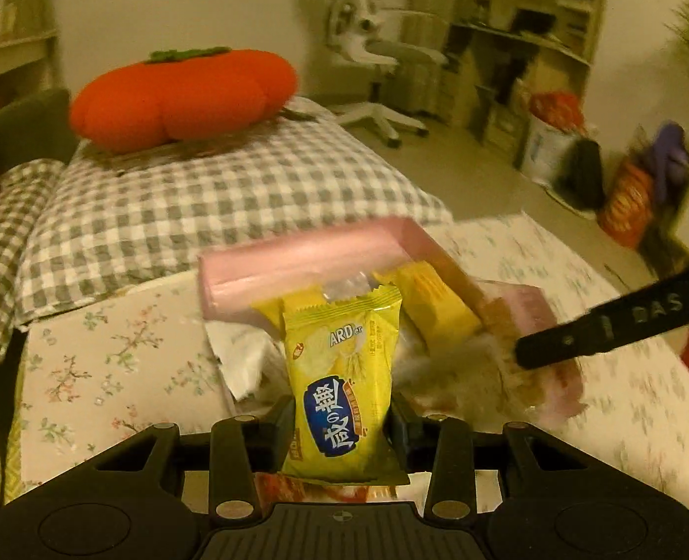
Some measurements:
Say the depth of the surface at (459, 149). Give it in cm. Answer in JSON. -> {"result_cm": 185.5}
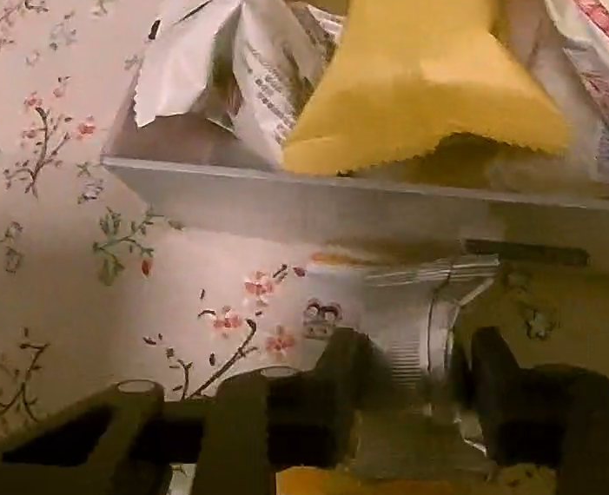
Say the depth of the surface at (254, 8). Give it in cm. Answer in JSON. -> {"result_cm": 18.0}
